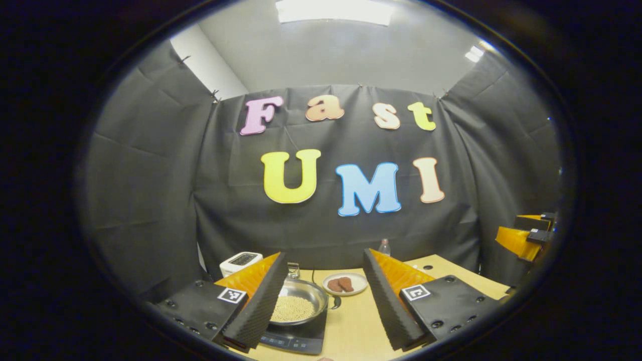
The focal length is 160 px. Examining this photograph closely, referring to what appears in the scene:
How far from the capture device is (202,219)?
0.82 m

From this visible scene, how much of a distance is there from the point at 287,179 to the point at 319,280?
0.65 m

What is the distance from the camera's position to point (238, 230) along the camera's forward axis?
2.750ft

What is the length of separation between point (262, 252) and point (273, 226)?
20.7 cm

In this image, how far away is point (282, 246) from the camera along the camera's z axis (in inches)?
32.76

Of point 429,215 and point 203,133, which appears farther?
point 203,133

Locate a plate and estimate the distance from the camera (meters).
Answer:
(345, 284), 0.584 meters

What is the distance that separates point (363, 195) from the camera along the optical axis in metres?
0.86

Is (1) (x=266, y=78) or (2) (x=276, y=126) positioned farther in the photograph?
(1) (x=266, y=78)

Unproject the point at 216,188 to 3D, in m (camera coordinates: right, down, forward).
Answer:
(-0.654, 0.037, 0.864)

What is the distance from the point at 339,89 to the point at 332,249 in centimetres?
128.3

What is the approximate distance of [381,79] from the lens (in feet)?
6.26

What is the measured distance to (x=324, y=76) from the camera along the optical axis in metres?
2.09

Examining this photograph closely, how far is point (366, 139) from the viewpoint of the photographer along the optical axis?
932mm

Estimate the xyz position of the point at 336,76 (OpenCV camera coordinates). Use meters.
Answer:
(0.264, -1.976, 2.073)

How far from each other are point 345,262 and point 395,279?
84.4 cm

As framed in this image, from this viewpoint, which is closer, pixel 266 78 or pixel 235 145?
pixel 235 145

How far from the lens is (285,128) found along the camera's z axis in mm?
972
